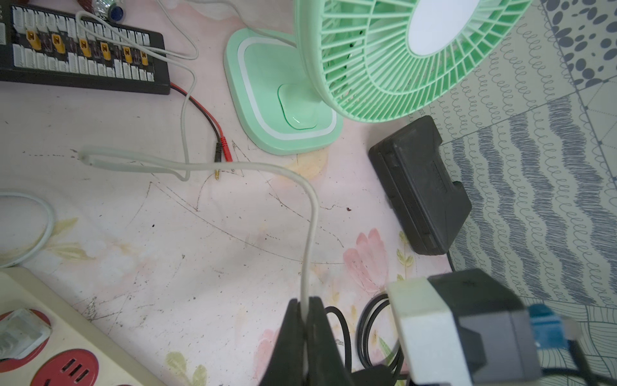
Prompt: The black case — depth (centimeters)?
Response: around 40.9 cm

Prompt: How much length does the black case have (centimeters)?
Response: around 23.2 cm

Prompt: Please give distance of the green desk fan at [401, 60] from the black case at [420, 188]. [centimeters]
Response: around 27.6 cm

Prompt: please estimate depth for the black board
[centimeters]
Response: around 21.9 cm

